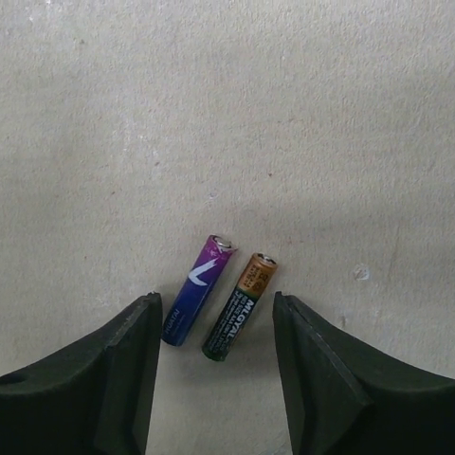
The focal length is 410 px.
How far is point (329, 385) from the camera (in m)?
0.095
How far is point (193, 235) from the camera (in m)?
0.151
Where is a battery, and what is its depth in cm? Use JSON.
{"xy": [262, 265], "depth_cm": 14.2}
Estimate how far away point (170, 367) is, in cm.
16.3
